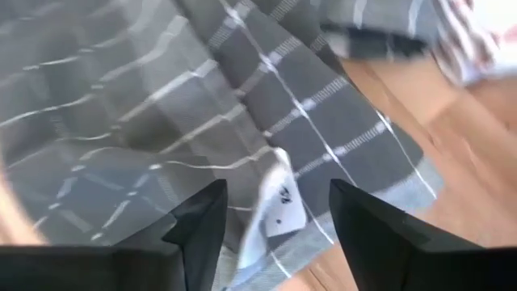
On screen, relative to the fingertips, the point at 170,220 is lower.
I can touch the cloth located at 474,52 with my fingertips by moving 130 mm to the right, 53 mm up and 83 mm forward.
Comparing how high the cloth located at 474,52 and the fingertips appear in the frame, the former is higher.
